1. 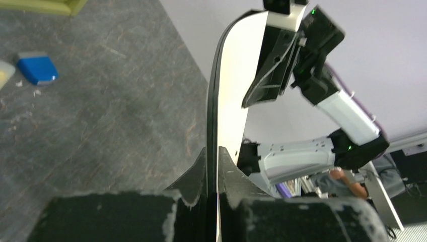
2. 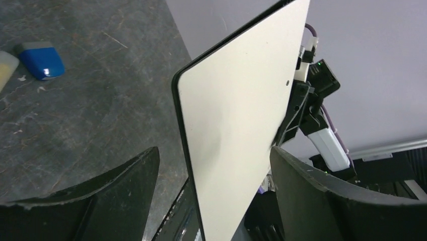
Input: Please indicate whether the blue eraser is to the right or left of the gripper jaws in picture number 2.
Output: left
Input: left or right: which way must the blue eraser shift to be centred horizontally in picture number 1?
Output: right
